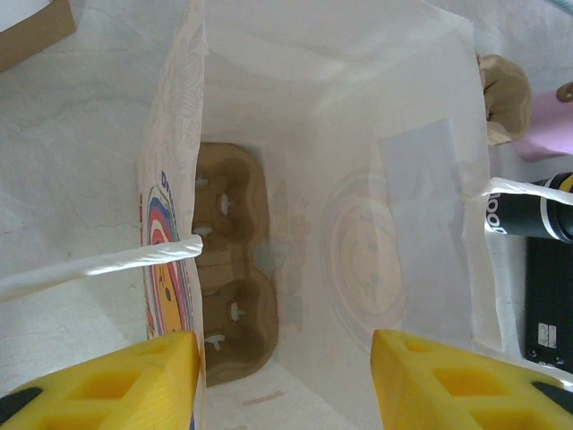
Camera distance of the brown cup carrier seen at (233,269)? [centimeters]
33.3
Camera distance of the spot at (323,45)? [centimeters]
15.7
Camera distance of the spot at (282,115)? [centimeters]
25.0
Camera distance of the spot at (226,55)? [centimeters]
15.6
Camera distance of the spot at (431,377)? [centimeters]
6.6
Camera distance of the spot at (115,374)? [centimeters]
7.0
